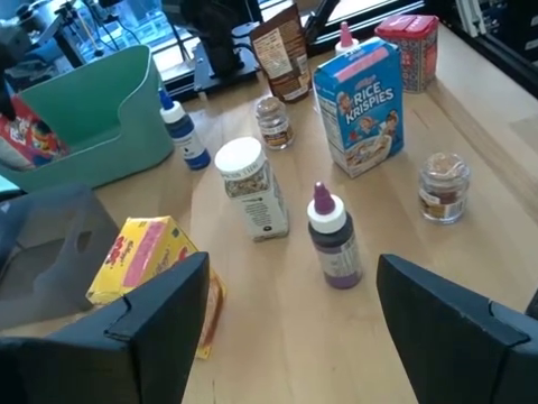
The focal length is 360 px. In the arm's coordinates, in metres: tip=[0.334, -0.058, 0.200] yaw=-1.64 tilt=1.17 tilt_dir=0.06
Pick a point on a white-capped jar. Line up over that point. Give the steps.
White-capped jar: pixel (241, 162)
Where the gripper would land: below the picture
Error right in the picture ≈ -0.057 m
Error up in the picture ≈ 0.194 m
Picture right, in the arm's axes = (cos(yaw), sin(yaw)) = (cos(-1.64), sin(-1.64)) = (-0.069, -0.998)
Picture up, in the arm's axes = (-sin(yaw), cos(yaw)) = (0.998, -0.069)
Move = error right · picture right + error up · picture up = -0.057 · (-0.069, -0.998) + 0.194 · (0.998, -0.069) = (0.198, 0.043) m
New position = tip + move = (0.334, -0.058) + (0.198, 0.043) = (0.532, -0.015) m
Length of the move = √(0.198² + 0.043²) = 0.203 m
Lined up already (within 0.02 m)? 0.203 ≥ 0.02, so no
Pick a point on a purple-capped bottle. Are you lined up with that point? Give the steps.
Purple-capped bottle: pixel (331, 229)
Where the gripper would land: below the picture
Error right in the picture ≈ 0.009 m
Error up in the picture ≈ 0.117 m
Picture right, in the arm's axes = (cos(yaw), sin(yaw)) = (cos(-1.64), sin(-1.64)) = (-0.069, -0.998)
Picture up, in the arm's axes = (-sin(yaw), cos(yaw)) = (0.998, -0.069)
Move = error right · picture right + error up · picture up = 0.009 · (-0.069, -0.998) + 0.117 · (0.998, -0.069) = (0.116, -0.017) m
New position = tip + move = (0.334, -0.058) + (0.116, -0.017) = (0.450, -0.075) m
Length of the move = √(0.116² + (-0.017)²) = 0.117 m
Lined up (within 0.02 m)? 0.117 ≥ 0.02, so no
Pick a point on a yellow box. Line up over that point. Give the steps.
Yellow box: pixel (151, 245)
Where the gripper would land: below the picture
Error right in the picture ≈ -0.119 m
Error up in the picture ≈ 0.105 m
Picture right, in the arm's axes = (cos(yaw), sin(yaw)) = (cos(-1.64), sin(-1.64)) = (-0.069, -0.998)
Picture up, in the arm's axes = (-sin(yaw), cos(yaw)) = (0.998, -0.069)
Move = error right · picture right + error up · picture up = -0.119 · (-0.069, -0.998) + 0.105 · (0.998, -0.069) = (0.113, 0.112) m
New position = tip + move = (0.334, -0.058) + (0.113, 0.112) = (0.447, 0.054) m
Length of the move = √(0.113² + 0.112²) = 0.159 m
Lined up already (within 0.02 m)? 0.159 ≥ 0.02, so no
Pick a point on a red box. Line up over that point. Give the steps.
Red box: pixel (408, 31)
Where the gripper would land: below the picture
Error right in the picture ≈ 0.142 m
Error up in the picture ≈ 0.392 m
Picture right, in the arm's axes = (cos(yaw), sin(yaw)) = (cos(-1.64), sin(-1.64)) = (-0.069, -0.998)
Picture up, in the arm's axes = (-sin(yaw), cos(yaw)) = (0.998, -0.069)
Move = error right · picture right + error up · picture up = 0.142 · (-0.069, -0.998) + 0.392 · (0.998, -0.069) = (0.381, -0.169) m
New position = tip + move = (0.334, -0.058) + (0.381, -0.169) = (0.715, -0.227) m
Length of the move = √(0.381² + (-0.169)²) = 0.417 m
Lined up already (within 0.02 m)? 0.417 ≥ 0.02, so no
